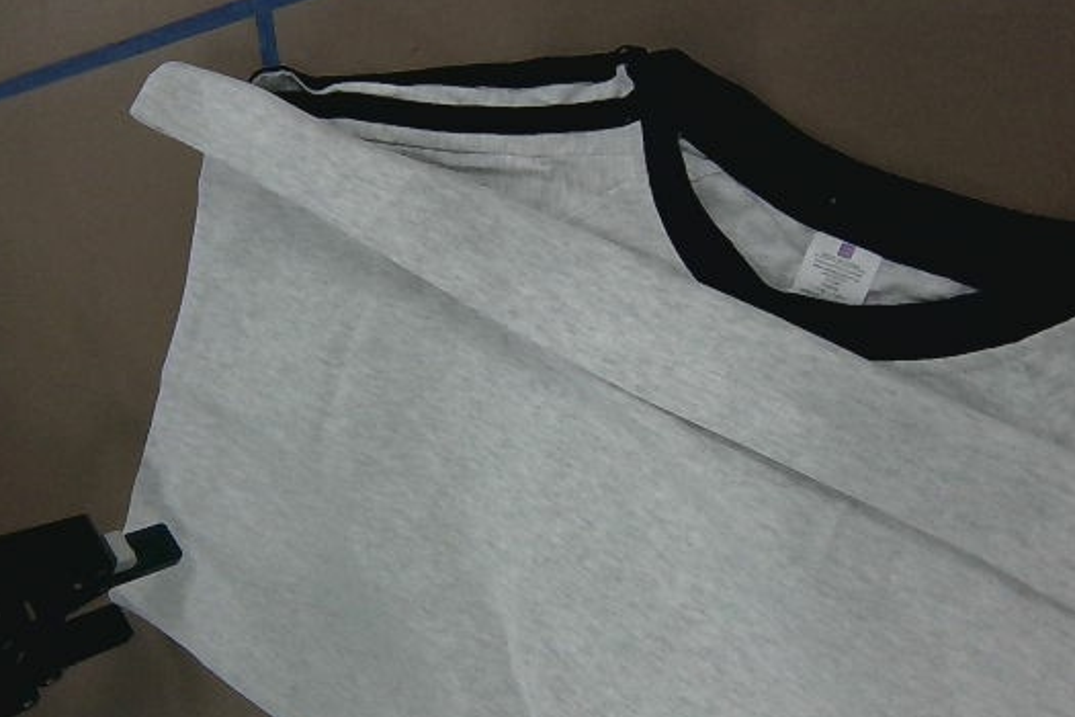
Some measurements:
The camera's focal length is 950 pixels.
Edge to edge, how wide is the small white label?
~1.0 in
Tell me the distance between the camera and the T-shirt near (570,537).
~15.7 in
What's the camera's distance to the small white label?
~13.7 in
